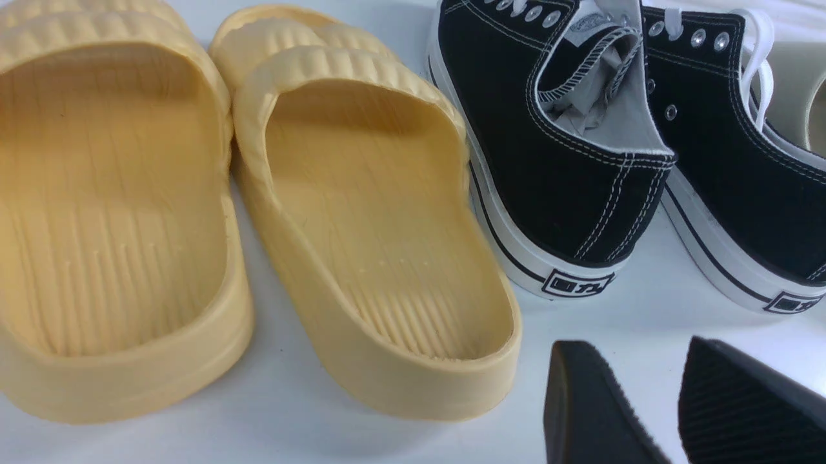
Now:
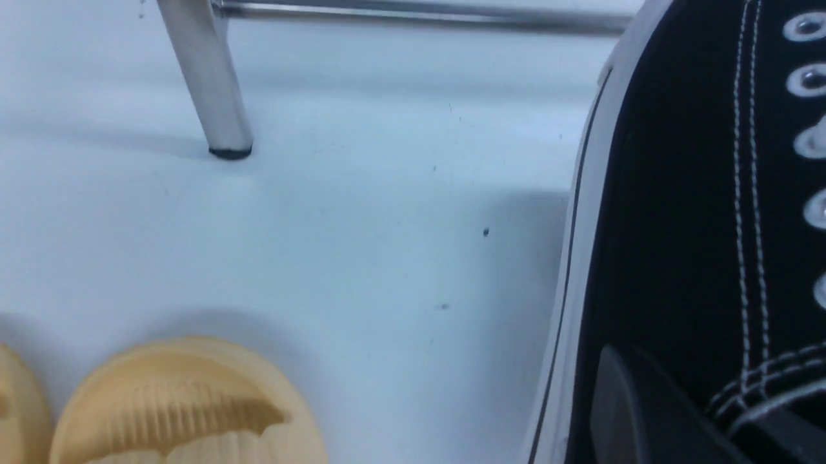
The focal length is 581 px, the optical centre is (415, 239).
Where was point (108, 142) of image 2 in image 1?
out of view
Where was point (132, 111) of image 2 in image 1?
out of view
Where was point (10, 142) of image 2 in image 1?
out of view
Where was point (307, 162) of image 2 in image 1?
out of view
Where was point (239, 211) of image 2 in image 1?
out of view
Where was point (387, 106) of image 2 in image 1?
out of view
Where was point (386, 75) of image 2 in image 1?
out of view
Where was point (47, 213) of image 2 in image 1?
out of view
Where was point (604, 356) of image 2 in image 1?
on the gripper
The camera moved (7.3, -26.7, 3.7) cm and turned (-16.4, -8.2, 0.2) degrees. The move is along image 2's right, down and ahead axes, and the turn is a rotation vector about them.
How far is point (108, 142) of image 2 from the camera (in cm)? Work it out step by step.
In image 1: out of view, so can't triangulate
Depth by eye ~ 30.9 cm
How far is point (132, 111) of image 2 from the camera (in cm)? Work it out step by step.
In image 1: out of view, so can't triangulate
Depth by eye ~ 31.9 cm
